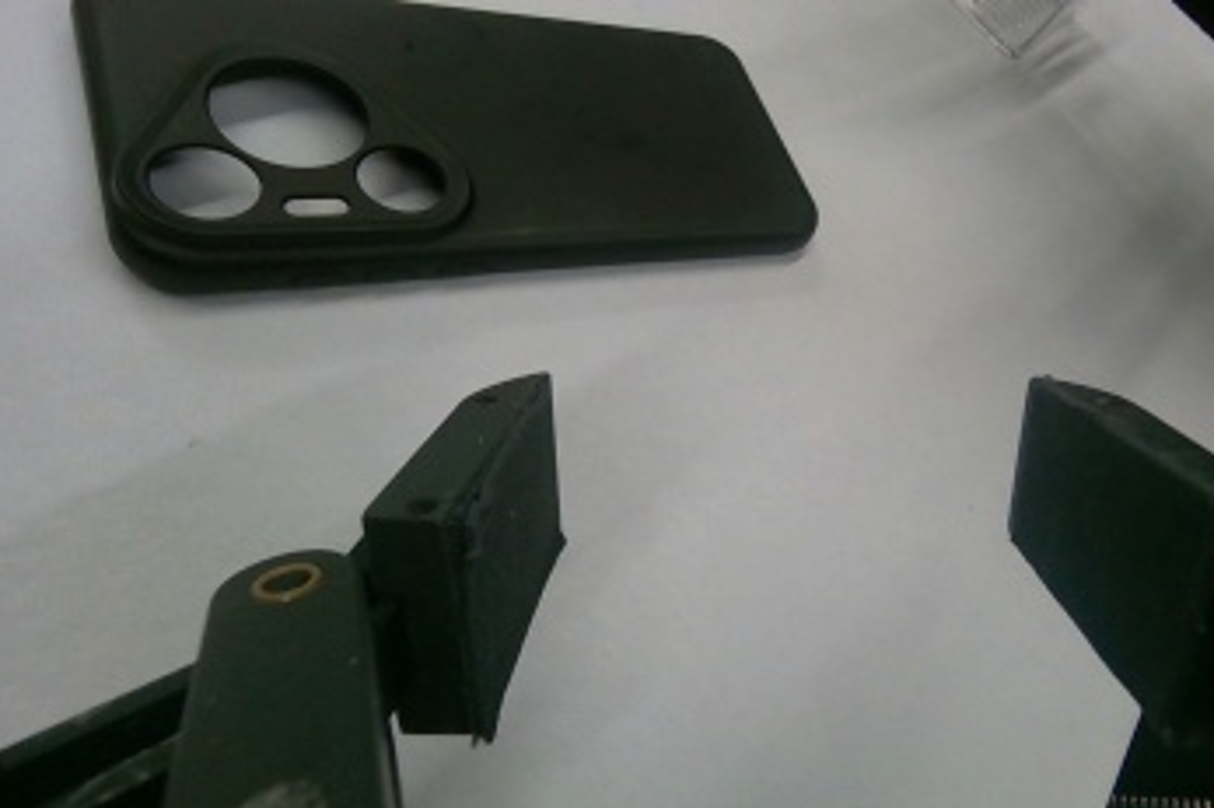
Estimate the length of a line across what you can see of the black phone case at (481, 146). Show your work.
Actual span ≈ 16.1 cm
Opposite edges: (99, 146), (781, 146)
Span in the image = 781 − 99 = 682 px
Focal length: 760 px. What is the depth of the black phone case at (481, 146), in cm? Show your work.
Distance = focal length × actual span / span in the image = 760 × 16.1 / 682 = 17.9 cm
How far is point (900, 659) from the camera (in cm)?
17.5
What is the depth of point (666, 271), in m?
0.197
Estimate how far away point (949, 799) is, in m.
0.165
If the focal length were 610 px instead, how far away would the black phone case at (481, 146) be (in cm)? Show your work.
Distance = focal length × actual span / span in the image = 610 × 16.1 / 682 = 14.4 cm
